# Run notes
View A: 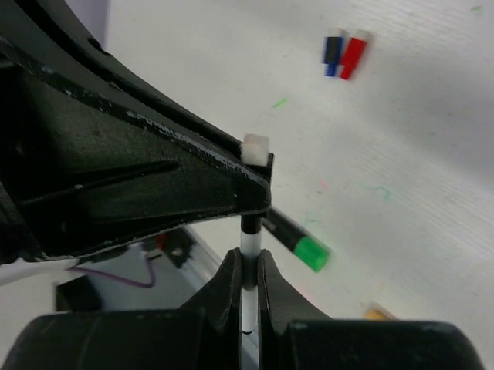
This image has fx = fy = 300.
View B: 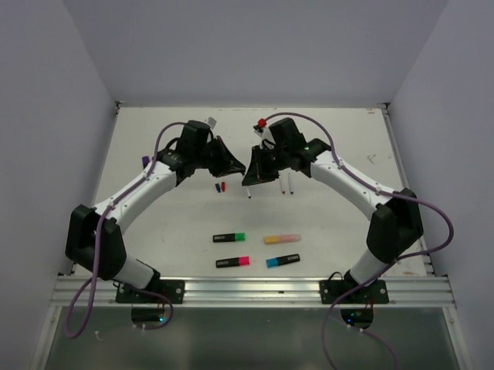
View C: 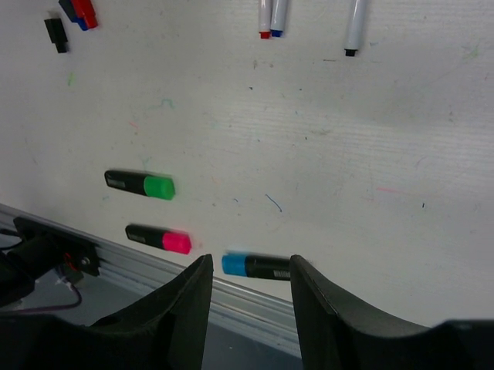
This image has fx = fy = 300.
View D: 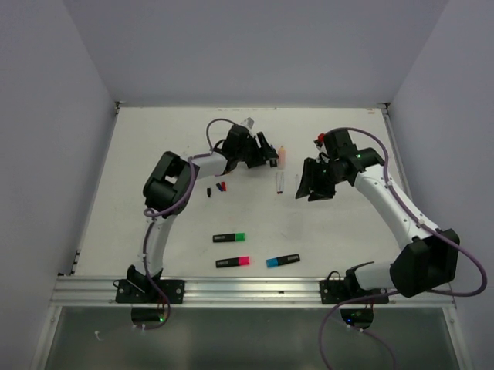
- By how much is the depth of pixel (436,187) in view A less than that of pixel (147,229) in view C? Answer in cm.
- 17.3 centimetres.
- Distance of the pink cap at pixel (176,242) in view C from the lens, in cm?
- About 38.8 centimetres.
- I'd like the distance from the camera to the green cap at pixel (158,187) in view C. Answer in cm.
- About 35.5 centimetres.
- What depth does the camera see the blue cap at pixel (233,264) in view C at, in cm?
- About 36.2 centimetres.
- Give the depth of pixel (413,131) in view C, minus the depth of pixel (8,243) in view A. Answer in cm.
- 13.7 centimetres.
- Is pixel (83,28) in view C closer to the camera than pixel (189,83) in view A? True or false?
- True.
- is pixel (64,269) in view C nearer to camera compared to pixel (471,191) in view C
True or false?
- False.
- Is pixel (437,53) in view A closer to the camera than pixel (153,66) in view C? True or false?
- True.
